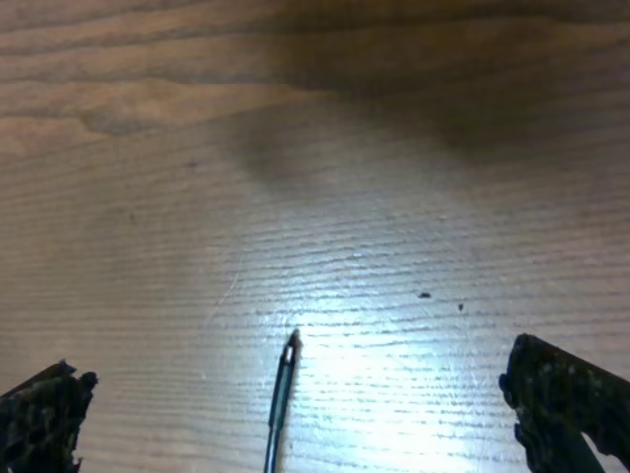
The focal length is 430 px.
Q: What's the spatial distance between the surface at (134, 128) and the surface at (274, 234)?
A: 7.4 cm
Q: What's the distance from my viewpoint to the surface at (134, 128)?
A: 17.2 cm
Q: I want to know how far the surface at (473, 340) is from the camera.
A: 16.6 cm
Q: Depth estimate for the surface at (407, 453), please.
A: 18.1 cm
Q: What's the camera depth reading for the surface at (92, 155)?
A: 17.8 cm
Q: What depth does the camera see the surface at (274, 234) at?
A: 17.1 cm
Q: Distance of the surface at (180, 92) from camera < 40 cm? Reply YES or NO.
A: YES
